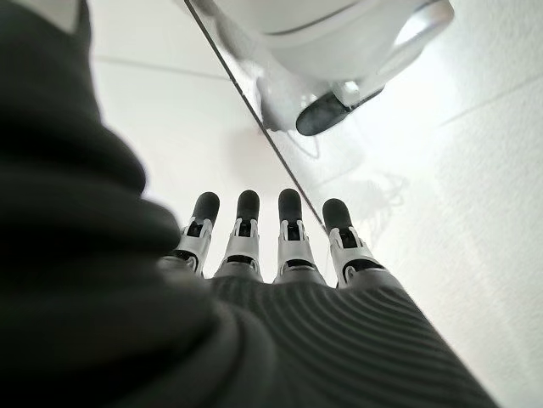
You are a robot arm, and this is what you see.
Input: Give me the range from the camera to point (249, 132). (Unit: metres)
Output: 0.473 m
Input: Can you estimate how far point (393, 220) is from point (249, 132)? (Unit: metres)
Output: 0.390 m
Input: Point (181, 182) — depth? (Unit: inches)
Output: 10.8 in
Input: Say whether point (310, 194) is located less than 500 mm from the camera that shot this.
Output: no
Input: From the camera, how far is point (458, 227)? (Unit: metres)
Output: 0.525 m
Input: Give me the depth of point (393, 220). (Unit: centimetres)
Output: 57.6 cm
